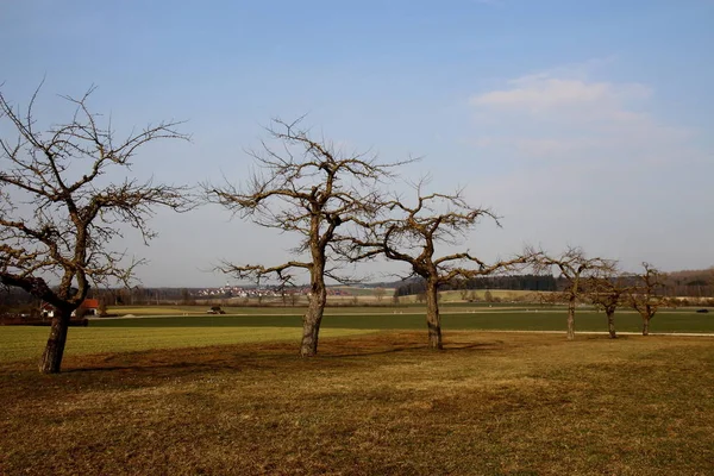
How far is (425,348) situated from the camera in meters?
32.3

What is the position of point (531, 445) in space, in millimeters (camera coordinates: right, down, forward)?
(2795, 3329, 9797)

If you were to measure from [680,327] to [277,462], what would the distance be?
69.6 metres

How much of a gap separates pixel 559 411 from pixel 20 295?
1485 centimetres

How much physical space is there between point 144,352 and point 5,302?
13.7m

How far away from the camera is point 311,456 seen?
8.95 meters

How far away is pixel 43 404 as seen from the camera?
13.1 meters

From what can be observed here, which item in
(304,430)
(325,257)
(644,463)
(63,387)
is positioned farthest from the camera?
(325,257)

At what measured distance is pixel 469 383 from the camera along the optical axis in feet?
56.5

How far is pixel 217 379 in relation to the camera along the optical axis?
1750cm

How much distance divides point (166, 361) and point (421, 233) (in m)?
13.0

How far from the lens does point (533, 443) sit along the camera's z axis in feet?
32.7

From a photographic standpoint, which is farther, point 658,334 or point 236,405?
point 658,334

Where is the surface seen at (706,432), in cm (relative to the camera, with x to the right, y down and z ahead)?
(624, 348, 1092)

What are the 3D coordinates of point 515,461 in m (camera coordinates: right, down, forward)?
(2.30, 3.22, 8.83)

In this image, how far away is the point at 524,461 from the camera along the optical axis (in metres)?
8.84

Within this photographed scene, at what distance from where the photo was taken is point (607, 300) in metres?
46.4

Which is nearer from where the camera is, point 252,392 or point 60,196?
point 252,392

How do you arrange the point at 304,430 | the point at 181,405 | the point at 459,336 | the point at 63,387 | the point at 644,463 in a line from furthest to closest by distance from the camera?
the point at 459,336, the point at 63,387, the point at 181,405, the point at 304,430, the point at 644,463

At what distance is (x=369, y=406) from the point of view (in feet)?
43.3

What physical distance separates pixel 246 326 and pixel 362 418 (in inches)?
2542

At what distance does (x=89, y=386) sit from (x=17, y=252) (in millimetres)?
4107
